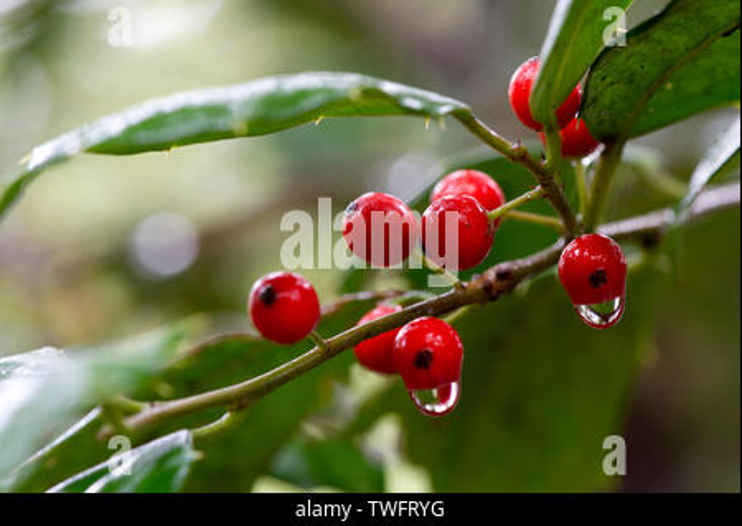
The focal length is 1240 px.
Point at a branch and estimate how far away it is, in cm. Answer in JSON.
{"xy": [426, 307], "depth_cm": 13.6}
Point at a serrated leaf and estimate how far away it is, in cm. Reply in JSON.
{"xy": [139, 469], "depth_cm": 13.5}
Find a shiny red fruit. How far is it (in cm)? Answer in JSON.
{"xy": [457, 233], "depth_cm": 13.3}
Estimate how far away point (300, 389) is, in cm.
17.6
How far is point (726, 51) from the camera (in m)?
0.145
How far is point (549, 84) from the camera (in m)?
0.129
